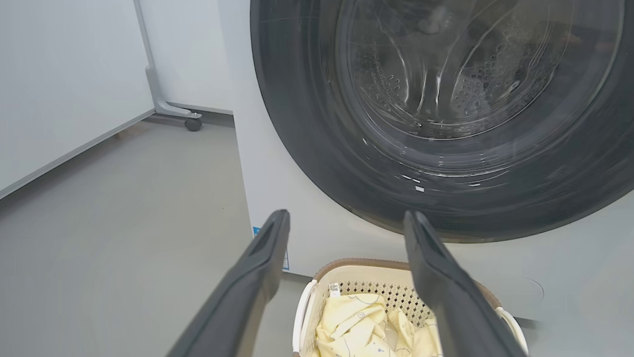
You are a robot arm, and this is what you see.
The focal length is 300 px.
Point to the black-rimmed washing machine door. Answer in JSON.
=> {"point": [474, 85]}
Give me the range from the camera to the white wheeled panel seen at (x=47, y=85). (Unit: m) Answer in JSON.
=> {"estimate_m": 0.798}
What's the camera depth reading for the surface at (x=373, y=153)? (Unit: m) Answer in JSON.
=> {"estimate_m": 0.405}
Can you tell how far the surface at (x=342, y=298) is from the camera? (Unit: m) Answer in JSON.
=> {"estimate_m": 0.485}
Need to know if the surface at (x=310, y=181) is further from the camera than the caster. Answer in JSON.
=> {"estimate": false}
